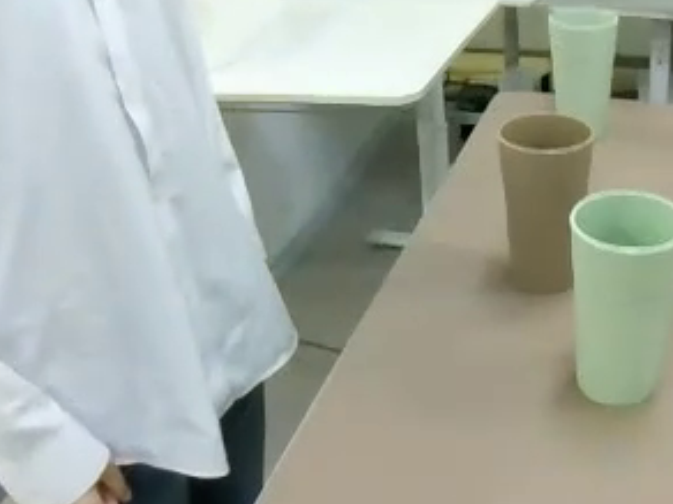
the point at (277, 153) depth estimate (centimeters) ... 251.9
farther target (the point at (639, 47), the point at (8, 118)) ... point at (639, 47)
the point at (434, 291) depth (from camera) (centimeters) ... 81.8
the point at (8, 118) to the point at (356, 139) dist (centimeters) ... 247.9
spatial distance the point at (434, 291) to the point at (639, 47) (centimeters) ... 262.2
the point at (533, 256) to the point at (88, 254) straight line (centimeters) ... 40.4
the point at (88, 254) depth value (centimeters) ... 67.8
camera-to-point at (356, 139) distance (centimeters) ... 305.3
